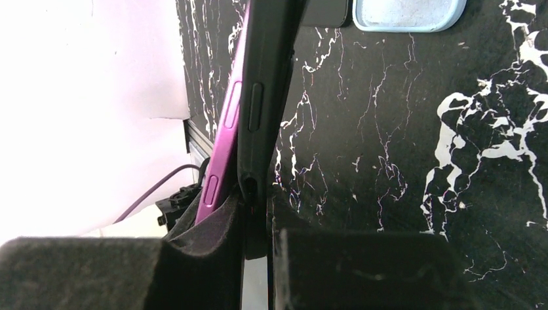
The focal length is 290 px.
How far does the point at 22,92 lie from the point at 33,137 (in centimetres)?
8.8

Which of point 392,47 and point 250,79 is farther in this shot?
point 392,47

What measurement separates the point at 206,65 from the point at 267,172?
0.45 meters

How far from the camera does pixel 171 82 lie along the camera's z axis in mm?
652

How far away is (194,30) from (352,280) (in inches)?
22.26

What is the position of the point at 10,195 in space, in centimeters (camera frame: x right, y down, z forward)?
(-53.5, 8.2, 56.8)

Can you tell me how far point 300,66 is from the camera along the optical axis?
293 millimetres

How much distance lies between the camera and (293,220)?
9.3cm

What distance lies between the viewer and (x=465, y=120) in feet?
0.57

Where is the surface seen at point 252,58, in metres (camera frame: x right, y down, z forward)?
(-0.006, -0.027, 0.081)

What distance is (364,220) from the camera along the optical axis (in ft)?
0.89

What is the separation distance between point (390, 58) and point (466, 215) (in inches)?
4.72

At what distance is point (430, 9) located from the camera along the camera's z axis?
0.17 meters

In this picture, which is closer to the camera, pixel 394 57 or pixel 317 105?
pixel 394 57

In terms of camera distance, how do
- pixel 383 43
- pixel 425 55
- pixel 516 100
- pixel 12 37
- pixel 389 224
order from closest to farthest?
pixel 516 100
pixel 425 55
pixel 383 43
pixel 389 224
pixel 12 37

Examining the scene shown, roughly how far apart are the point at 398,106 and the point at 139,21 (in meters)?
0.56

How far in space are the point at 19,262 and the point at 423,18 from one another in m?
0.21

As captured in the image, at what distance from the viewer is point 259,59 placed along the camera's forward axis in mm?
81

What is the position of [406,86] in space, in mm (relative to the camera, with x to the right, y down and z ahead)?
(94, -48, 201)

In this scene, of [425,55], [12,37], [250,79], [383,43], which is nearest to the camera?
[250,79]

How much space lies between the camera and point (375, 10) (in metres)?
0.20

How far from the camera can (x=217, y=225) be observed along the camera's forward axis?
8.8 cm
